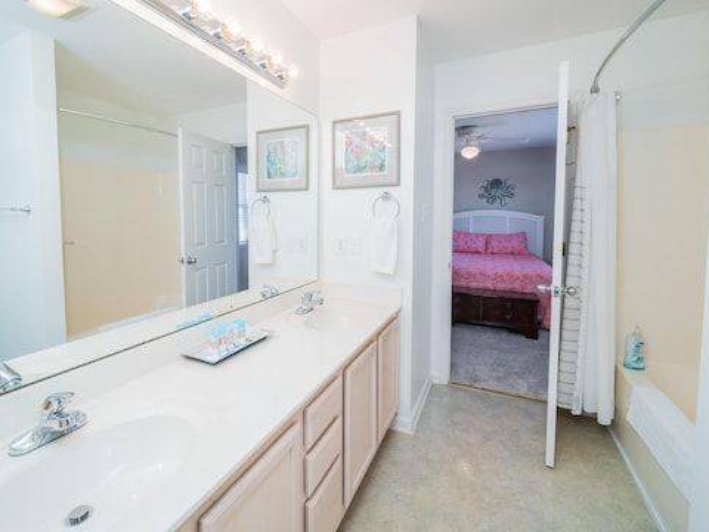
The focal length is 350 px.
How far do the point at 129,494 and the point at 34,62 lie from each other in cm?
109

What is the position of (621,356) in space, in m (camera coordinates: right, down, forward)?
(1.67, 0.58, 2.33)

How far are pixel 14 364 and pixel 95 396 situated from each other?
220mm

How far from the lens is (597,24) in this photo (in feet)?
7.33

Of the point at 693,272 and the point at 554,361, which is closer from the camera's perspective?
the point at 554,361

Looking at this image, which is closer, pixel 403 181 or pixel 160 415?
pixel 160 415

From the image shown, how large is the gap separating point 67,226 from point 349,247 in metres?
1.54

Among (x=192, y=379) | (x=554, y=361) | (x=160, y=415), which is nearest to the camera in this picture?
(x=160, y=415)

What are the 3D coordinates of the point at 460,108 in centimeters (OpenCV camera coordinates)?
(77, -116, 264)

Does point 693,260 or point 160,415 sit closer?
point 160,415

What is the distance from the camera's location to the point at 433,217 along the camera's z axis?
2.73 m

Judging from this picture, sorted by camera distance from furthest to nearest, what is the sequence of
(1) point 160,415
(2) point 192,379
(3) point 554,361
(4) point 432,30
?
(4) point 432,30 → (3) point 554,361 → (2) point 192,379 → (1) point 160,415

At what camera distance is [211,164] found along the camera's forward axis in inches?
58.3

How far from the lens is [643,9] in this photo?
2102 mm

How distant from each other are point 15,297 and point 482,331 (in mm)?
3972

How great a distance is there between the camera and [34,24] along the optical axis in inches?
32.4

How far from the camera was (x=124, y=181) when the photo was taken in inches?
42.2

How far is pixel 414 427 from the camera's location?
2202 mm

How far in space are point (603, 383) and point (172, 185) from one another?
2.52m

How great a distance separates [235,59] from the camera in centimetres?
152

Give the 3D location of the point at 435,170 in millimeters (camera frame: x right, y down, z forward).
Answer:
(597, -725, 2704)

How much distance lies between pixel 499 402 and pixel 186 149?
2.54m

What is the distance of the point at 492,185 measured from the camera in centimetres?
621
